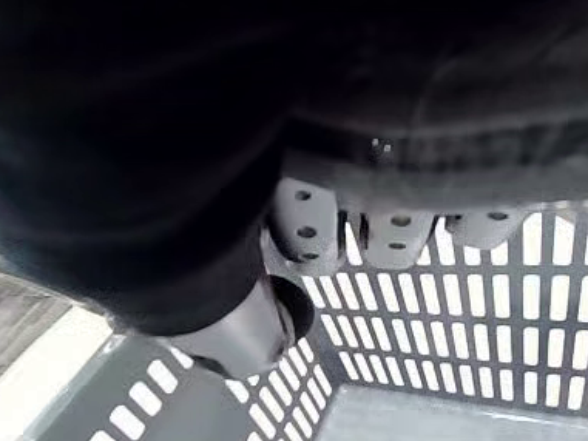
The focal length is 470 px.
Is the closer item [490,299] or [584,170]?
[584,170]

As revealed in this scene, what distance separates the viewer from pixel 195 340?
3.41 inches

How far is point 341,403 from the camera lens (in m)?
0.350

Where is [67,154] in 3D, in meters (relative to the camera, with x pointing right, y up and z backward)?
(-0.025, 0.007, -0.053)

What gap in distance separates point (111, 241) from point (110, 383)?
0.550ft

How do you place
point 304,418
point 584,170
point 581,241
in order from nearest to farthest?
point 584,170 < point 581,241 < point 304,418

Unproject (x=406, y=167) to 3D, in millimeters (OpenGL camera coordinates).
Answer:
(15, 7, -61)

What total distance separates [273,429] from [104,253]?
26.6cm

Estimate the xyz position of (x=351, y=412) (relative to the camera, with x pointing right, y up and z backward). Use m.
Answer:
(0.044, -0.148, -0.341)

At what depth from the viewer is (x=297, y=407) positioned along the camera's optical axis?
0.316 m

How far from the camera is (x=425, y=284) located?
27.3 centimetres

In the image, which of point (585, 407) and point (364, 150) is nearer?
point (364, 150)

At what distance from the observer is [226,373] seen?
4.10 inches

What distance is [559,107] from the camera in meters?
0.055

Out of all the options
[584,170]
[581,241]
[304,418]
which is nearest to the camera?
[584,170]

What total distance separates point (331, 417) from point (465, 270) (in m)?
0.165

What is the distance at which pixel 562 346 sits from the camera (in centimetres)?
25.9

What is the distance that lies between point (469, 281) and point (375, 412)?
0.139m

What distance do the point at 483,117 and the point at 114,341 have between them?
0.199 metres

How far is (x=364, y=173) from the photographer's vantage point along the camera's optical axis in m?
0.064

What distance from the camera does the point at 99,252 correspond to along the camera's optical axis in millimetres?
64

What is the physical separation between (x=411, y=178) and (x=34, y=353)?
0.649 meters

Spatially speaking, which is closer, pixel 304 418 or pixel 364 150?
pixel 364 150
